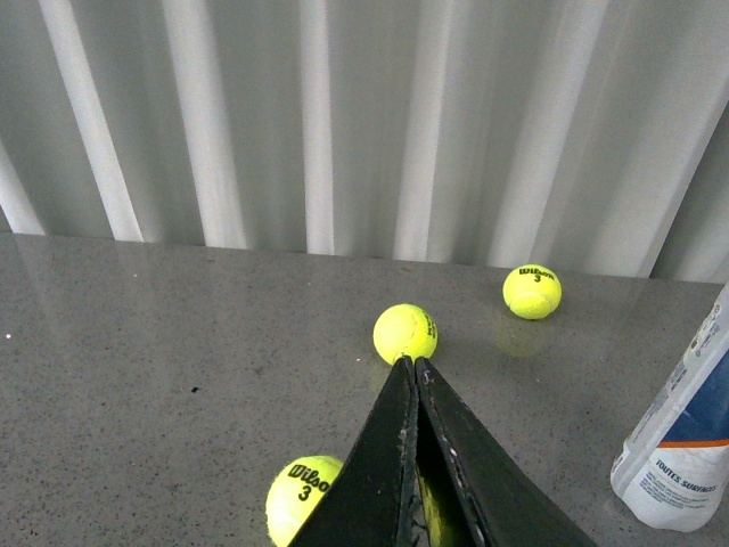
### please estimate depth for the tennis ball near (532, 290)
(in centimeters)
54.5

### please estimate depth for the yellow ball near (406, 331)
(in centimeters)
45.3

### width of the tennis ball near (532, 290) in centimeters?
6.7

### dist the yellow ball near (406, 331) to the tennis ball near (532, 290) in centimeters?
18.9

